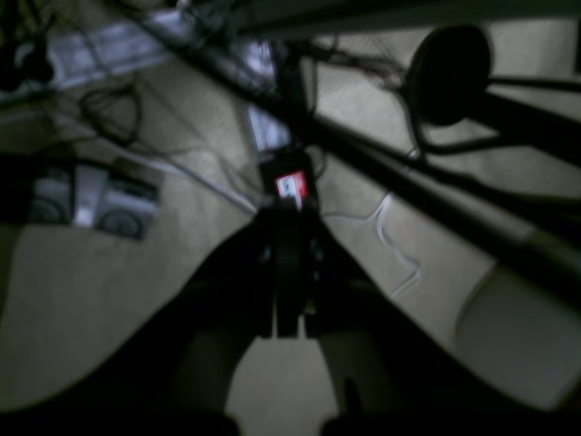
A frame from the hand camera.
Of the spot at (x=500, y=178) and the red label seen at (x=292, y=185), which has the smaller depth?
red label seen at (x=292, y=185)
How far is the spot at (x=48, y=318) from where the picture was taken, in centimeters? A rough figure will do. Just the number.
62
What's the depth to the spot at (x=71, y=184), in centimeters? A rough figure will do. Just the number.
52
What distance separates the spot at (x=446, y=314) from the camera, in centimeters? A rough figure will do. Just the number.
113
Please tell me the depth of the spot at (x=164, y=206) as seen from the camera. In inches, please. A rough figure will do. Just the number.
25
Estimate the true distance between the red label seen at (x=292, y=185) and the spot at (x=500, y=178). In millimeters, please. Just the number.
683
